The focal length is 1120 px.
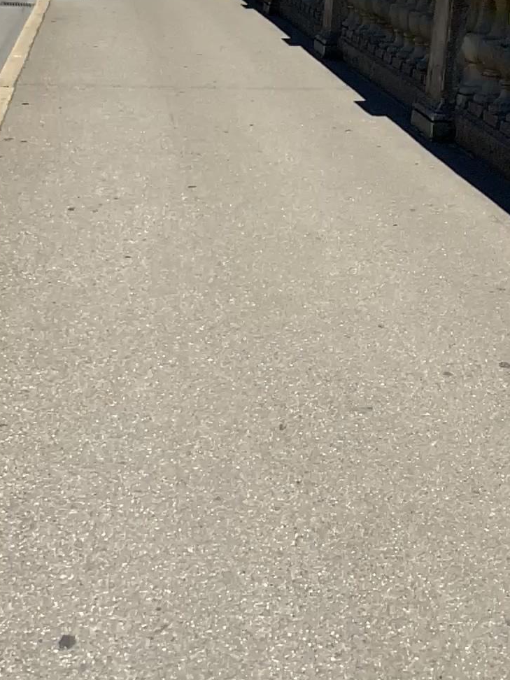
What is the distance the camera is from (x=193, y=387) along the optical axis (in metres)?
3.21

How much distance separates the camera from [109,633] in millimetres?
2167

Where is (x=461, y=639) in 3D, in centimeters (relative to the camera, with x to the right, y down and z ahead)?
(40, 58, 220)

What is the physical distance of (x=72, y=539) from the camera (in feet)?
8.07

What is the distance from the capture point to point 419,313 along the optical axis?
150 inches

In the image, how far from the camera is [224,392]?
3184 millimetres

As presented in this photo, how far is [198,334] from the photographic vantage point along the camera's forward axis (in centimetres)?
355

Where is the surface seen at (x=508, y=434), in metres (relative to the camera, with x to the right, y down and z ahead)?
(0.67, 0.25, 2.99)

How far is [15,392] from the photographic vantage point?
312 centimetres

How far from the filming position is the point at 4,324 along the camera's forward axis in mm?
3556

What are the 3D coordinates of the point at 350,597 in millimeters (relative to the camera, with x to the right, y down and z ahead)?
(195, 524, 2319)

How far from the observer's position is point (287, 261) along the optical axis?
4.21m
